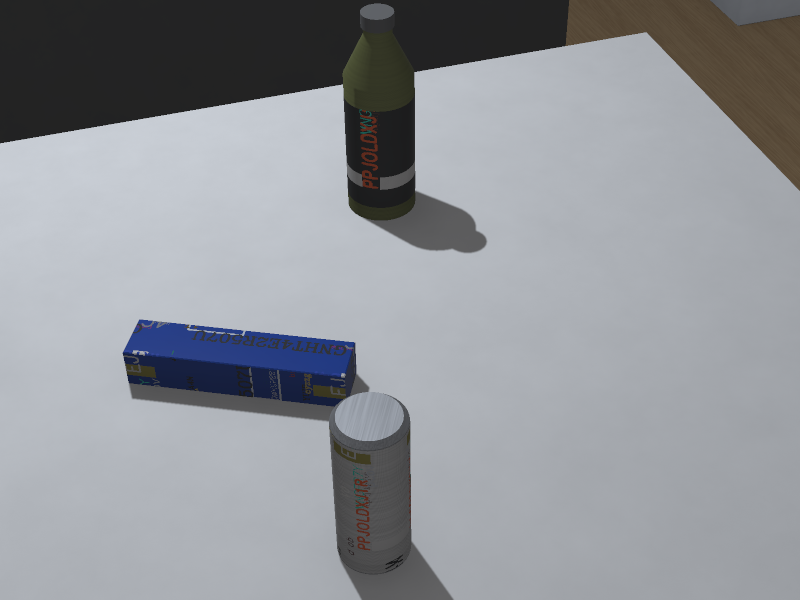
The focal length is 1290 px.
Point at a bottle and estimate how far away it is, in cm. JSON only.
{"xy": [379, 120], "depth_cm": 115.4}
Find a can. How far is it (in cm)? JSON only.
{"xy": [371, 481], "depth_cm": 83.9}
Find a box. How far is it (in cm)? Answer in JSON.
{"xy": [240, 362], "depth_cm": 102.4}
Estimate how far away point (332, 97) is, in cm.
139.8
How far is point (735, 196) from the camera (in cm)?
124.9
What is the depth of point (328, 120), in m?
1.36
